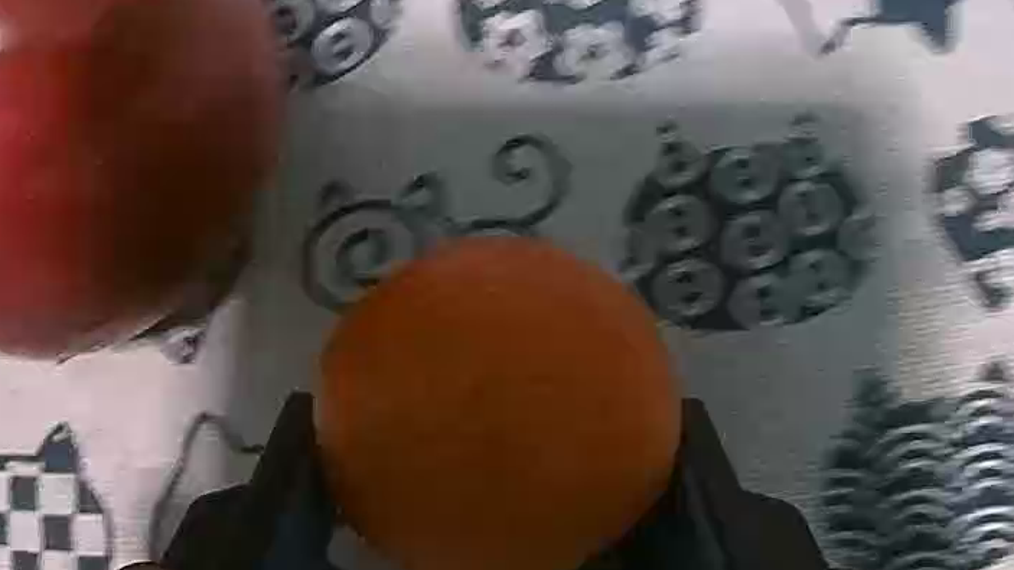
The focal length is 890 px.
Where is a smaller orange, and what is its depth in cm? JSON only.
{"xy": [494, 403], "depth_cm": 9.3}
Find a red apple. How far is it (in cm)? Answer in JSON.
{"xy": [43, 104], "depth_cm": 9.0}
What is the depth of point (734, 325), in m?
0.13
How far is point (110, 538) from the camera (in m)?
0.13
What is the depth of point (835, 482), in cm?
12.5
